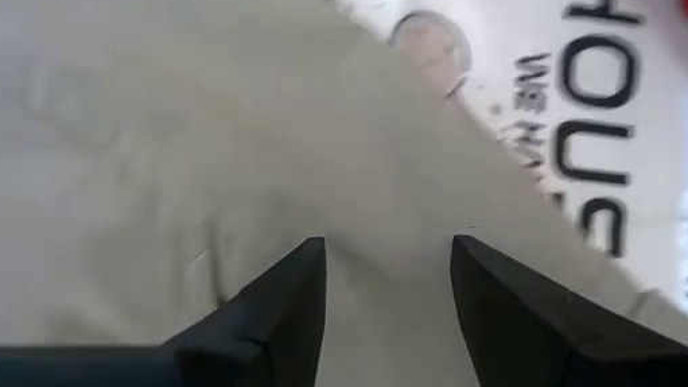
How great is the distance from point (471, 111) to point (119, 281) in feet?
0.433

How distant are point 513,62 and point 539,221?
0.201ft

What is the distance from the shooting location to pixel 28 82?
13.3 cm

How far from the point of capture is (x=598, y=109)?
0.170 m

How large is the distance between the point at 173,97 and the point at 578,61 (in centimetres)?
15.2

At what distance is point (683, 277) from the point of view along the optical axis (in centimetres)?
16.9

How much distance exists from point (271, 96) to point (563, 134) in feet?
0.365

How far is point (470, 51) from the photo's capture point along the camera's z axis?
16.3 cm

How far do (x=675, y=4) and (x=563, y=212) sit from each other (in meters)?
0.104

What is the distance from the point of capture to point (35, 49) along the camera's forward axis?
0.134 meters

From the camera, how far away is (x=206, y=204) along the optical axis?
139 mm

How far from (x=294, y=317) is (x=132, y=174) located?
0.091 m

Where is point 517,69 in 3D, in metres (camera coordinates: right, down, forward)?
(0.067, -0.048, 0.166)

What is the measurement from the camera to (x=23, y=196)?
0.131 m

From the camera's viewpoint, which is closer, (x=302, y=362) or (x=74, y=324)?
(x=302, y=362)

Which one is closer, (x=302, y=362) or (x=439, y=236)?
(x=302, y=362)

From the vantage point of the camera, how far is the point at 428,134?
6.04 inches

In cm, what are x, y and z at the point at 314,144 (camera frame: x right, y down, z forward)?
(-1.0, -1.6, 14.6)

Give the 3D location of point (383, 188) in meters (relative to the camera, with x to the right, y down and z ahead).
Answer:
(0.013, -0.002, 0.146)

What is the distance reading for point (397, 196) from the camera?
146mm

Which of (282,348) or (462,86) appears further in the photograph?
(462,86)
